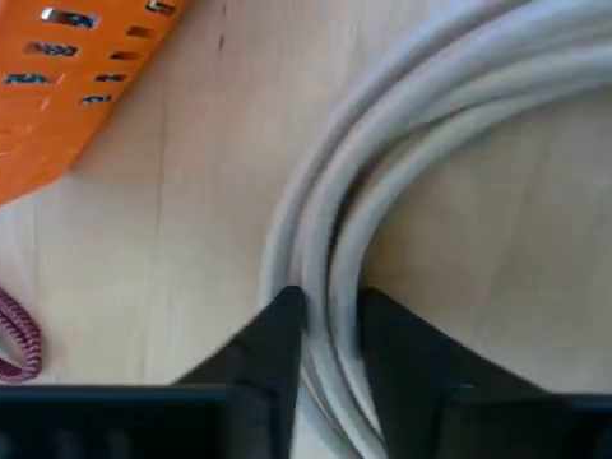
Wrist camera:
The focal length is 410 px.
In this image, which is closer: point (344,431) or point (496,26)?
point (496,26)
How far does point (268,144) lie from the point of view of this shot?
about 9.9 centimeters
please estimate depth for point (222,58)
about 10.0 centimeters
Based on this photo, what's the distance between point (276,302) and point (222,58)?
about 6.0 centimeters
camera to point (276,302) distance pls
about 9.3 centimeters
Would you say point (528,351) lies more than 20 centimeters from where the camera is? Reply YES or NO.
NO
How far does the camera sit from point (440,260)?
about 9.7 centimeters
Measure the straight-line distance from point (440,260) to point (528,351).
about 2.9 centimeters
